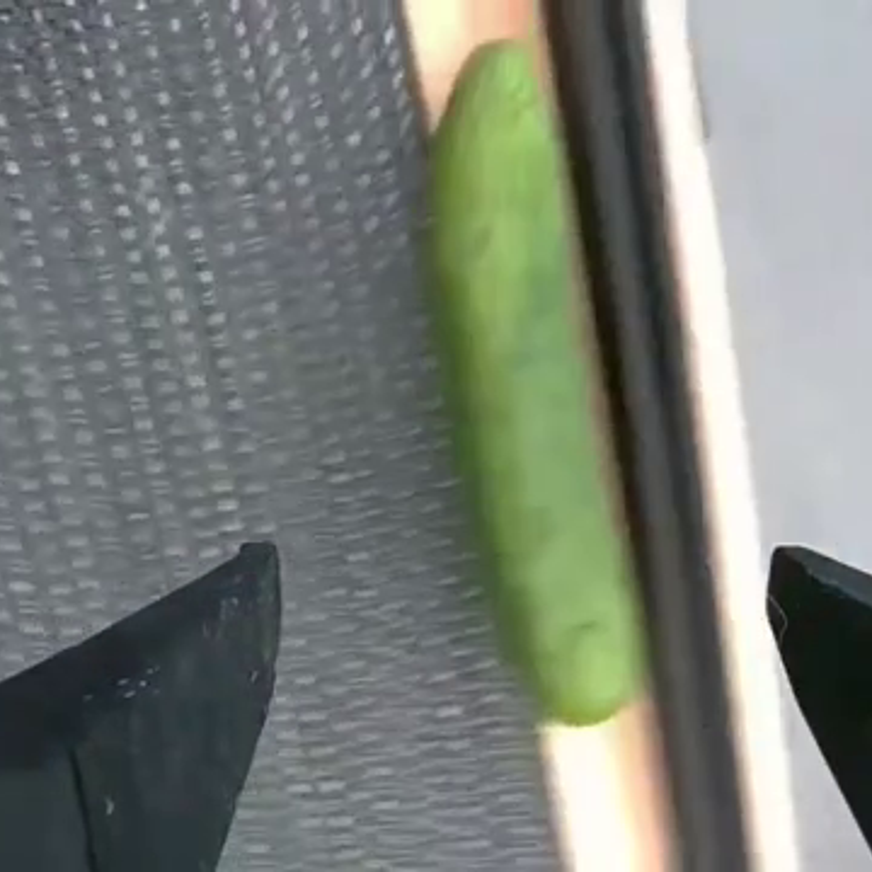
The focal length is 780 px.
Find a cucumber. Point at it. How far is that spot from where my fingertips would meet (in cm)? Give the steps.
Where the fingertips would meet: pixel (540, 574), depth: about 10.9 cm
Cucumber: pixel (509, 313), depth: about 18.3 cm
Forward = object depth - fingertip depth = 18.3 - 10.9 = 7.4 cm
Right of the fingertips: about 0.0 cm
Down from the fingertips: about -4.8 cm
Total distance = sqrt(forward^2 + right^2 + down^2) = sqrt(7.4^2 + 0.0^2 + (-4.8)^2) = 8.8 cm
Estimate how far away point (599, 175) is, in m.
0.213
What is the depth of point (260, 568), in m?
0.095
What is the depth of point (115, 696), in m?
0.063
